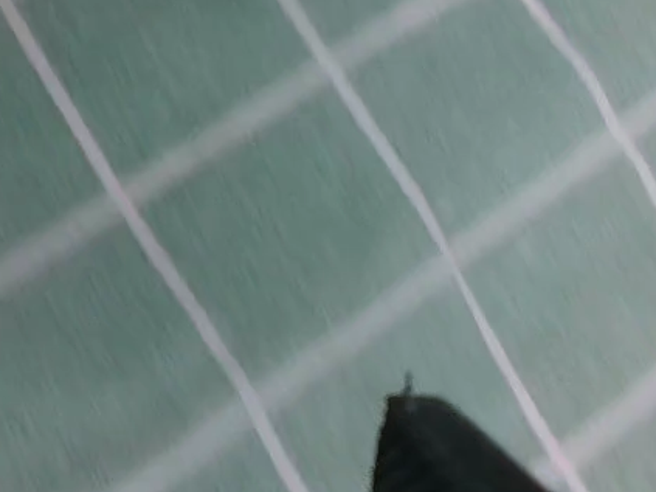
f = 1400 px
Q: Check whether the distance from the camera to pixel (62,272) is below 15 centimeters. Reply YES or NO.
A: NO
Q: In this photo, does pixel (321,155) lie less than 40 centimeters from the point the shot was taken from? Reply YES or NO.
A: YES
Q: What depth does the camera see pixel (521,47) at? Tell me briefly.
A: Pixel (521,47) is at a depth of 27.4 centimeters.
Q: What's the spatial distance between pixel (577,100) and pixel (383,155)? Tell me briefly.
A: A string stretched from pixel (577,100) to pixel (383,155) would measure 4.5 centimeters.
Q: What's the camera depth reading for pixel (383,155)? Tell me briefly.
A: The camera is separated from pixel (383,155) by 25.6 centimeters.
Q: what is distance of pixel (493,65) to the camera
Tell me briefly.
A: From the viewpoint of this photo, pixel (493,65) is 27.0 centimeters away.
Q: Depth to pixel (284,28), please. Tell me briefly.
A: The distance from the camera to pixel (284,28) is 25.0 centimeters.
Q: What's the distance to pixel (577,100) from the camera position? Tell me briefly.
A: From the lens, pixel (577,100) is about 27.8 centimeters away.
